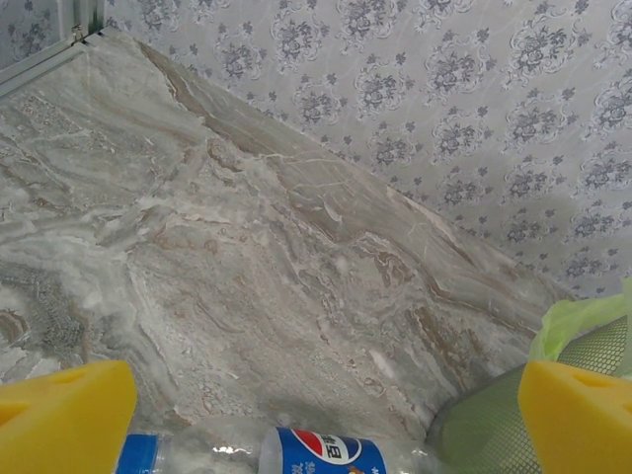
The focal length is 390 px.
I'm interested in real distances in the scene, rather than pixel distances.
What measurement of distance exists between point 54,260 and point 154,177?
121 mm

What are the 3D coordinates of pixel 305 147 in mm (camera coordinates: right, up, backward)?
(-20, 118, -510)

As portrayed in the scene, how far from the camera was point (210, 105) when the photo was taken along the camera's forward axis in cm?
47.6

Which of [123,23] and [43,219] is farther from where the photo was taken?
[123,23]

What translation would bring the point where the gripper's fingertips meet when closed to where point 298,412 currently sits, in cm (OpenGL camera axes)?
(-2.0, -10.9, -22.6)

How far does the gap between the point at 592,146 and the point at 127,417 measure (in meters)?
0.536

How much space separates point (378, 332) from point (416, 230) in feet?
0.563

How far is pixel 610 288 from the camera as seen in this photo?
59.6 cm

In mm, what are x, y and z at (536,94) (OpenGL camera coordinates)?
(241, 160, -429)

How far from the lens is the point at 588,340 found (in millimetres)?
245

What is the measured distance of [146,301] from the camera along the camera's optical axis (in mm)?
315

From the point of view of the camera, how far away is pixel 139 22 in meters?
0.491

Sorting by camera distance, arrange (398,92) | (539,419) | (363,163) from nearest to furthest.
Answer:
(539,419) → (398,92) → (363,163)

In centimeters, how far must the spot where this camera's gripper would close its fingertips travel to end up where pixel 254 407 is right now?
24.2

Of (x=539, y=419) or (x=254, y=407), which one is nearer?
(x=539, y=419)

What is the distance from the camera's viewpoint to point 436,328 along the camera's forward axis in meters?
0.434

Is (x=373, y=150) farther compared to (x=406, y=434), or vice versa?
(x=373, y=150)

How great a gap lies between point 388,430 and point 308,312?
0.127 m

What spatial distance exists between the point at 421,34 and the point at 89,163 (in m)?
0.364

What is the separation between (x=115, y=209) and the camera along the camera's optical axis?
347 mm

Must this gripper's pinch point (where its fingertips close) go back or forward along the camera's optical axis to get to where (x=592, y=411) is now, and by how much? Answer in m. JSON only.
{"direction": "back", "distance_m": 0.024}

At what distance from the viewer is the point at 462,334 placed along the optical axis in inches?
17.55

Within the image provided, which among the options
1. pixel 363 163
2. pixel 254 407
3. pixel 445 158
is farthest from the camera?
pixel 363 163

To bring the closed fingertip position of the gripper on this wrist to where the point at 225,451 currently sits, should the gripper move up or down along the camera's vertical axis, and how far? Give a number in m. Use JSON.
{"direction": "down", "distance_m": 0.122}

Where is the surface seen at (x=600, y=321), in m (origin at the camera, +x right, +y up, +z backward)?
(0.179, -0.054, -0.245)

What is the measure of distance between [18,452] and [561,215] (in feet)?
1.987

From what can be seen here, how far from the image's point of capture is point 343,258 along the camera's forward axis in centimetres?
43.3
